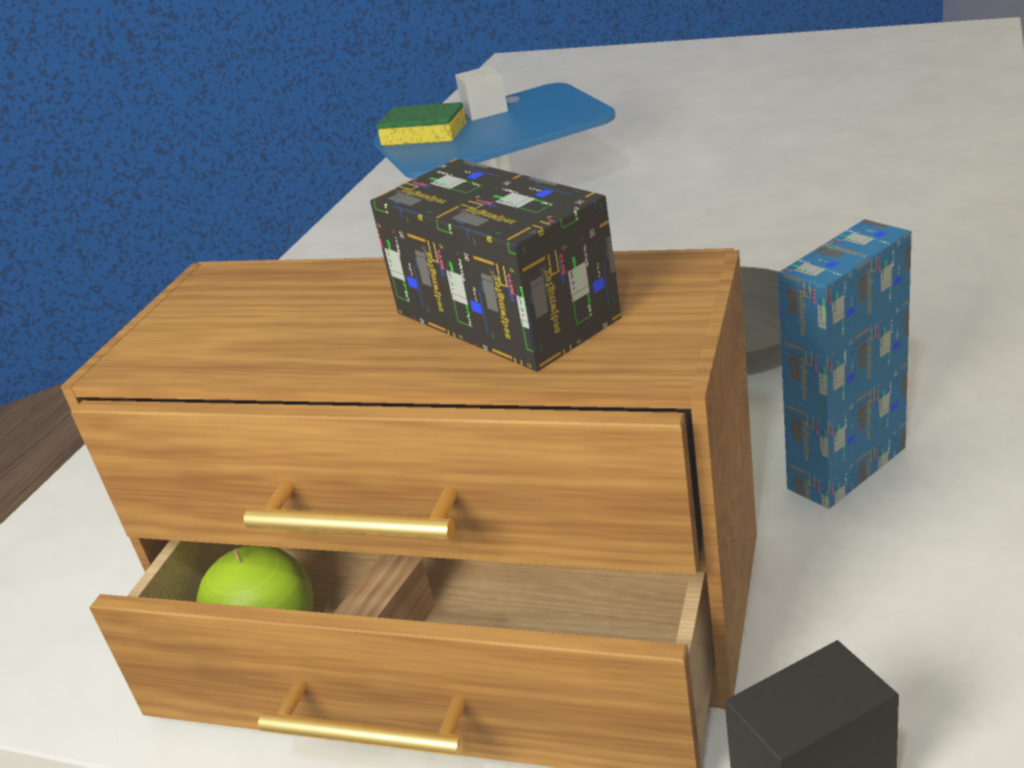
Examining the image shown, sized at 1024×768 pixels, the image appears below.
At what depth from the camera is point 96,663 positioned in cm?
77.9

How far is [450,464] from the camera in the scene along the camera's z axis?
0.591 m

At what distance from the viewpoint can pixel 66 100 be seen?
2879mm

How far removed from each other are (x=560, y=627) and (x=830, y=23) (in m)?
3.748

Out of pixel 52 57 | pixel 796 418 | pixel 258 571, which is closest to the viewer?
pixel 258 571

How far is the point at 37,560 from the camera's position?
89.3cm

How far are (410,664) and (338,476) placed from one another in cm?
11.2

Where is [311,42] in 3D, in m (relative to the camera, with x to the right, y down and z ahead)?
(-0.566, -0.963, 3.123)

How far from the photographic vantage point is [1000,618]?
0.679 meters

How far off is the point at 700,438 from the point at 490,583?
0.266 m

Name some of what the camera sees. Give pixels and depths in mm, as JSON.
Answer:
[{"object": "sponge", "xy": [421, 124], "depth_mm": 1226}]

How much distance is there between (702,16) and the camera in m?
3.714

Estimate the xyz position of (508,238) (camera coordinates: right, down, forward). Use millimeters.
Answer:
(-2, -72, 549)

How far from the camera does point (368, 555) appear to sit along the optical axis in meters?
0.811

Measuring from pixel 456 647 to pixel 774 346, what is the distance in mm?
434

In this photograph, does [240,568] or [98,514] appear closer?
[240,568]

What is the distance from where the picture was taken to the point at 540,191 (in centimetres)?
59.3

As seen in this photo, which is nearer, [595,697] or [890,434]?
[595,697]
